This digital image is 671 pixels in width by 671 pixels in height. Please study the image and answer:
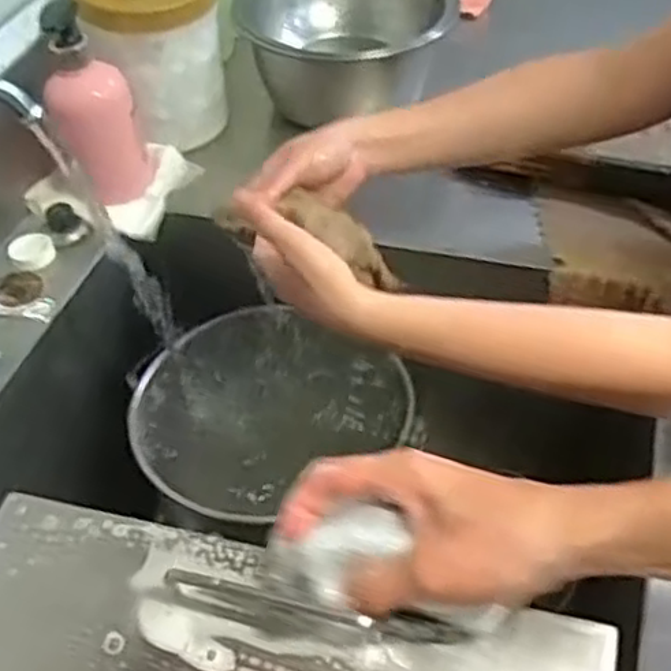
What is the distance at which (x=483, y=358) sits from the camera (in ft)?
1.773

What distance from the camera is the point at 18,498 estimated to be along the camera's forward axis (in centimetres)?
47.9

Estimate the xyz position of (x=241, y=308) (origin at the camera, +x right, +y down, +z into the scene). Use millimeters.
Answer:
(-96, -28, 867)

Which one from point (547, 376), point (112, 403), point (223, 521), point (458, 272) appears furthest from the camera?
point (112, 403)

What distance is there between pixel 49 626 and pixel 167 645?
64 millimetres

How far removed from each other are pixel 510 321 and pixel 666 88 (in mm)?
293

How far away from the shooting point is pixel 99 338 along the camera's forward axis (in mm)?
864

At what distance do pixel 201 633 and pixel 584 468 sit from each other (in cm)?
64.3

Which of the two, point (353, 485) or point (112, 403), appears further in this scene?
point (112, 403)

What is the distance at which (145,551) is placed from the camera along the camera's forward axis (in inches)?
17.85

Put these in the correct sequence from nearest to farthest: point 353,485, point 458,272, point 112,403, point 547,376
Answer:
point 353,485 < point 547,376 < point 458,272 < point 112,403

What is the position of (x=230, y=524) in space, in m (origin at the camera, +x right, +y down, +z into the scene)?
(-0.087, 0.156, 0.701)

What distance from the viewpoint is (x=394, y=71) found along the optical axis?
0.878m

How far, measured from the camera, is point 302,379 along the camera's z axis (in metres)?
0.817

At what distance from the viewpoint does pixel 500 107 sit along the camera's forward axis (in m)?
0.705

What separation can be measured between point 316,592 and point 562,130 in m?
0.476

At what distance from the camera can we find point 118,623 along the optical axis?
1.413 feet

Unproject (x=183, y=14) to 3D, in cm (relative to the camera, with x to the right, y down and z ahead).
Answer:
(-14.6, -30.9, 83.1)

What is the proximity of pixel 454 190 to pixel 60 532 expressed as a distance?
534 mm

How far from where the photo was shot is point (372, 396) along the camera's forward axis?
804mm

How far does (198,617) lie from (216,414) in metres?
0.351

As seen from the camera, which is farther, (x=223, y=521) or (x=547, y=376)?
(x=223, y=521)

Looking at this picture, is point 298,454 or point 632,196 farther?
point 632,196
